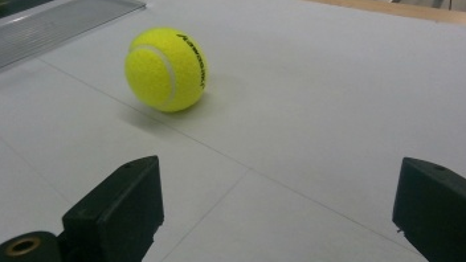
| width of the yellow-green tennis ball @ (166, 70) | 61 millimetres. |
